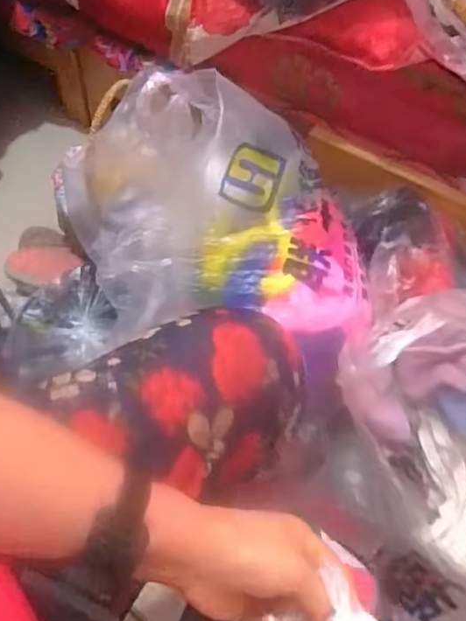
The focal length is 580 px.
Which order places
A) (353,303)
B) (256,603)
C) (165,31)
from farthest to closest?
1. (165,31)
2. (353,303)
3. (256,603)

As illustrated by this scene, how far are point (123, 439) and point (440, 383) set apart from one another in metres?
0.366

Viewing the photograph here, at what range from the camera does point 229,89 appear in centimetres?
64.3

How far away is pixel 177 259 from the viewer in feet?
2.130

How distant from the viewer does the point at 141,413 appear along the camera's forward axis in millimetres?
455

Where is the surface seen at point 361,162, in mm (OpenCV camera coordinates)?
(181, -219, 830)

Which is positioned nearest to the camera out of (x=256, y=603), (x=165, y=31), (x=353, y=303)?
(x=256, y=603)

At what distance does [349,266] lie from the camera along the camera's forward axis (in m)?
0.692

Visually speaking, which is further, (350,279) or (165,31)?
(165,31)

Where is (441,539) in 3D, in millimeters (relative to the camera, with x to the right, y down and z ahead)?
(175, 186, 592)

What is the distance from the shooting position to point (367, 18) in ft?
2.169

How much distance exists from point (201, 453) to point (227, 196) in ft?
1.036

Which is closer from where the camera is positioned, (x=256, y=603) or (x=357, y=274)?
(x=256, y=603)

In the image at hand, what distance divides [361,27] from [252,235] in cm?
28.8

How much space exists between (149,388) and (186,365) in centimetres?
3.3

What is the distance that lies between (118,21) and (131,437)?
65.3 centimetres

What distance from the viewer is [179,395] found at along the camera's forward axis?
1.512 ft

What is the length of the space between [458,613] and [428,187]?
1.578 feet

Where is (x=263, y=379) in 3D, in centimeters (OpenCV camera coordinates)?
(2.0, 4.6, 47.8)

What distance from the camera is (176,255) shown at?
25.52 inches

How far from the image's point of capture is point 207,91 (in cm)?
62.2

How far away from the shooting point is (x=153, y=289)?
651 millimetres
